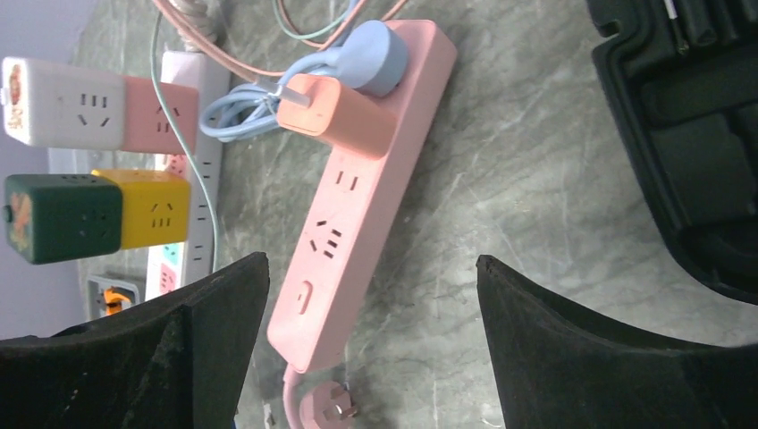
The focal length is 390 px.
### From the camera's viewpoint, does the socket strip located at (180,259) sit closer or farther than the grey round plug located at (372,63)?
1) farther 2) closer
1) farther

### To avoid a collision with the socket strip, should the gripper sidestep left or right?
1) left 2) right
2) right

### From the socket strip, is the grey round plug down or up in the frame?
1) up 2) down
1) up

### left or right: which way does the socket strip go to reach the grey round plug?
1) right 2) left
1) right

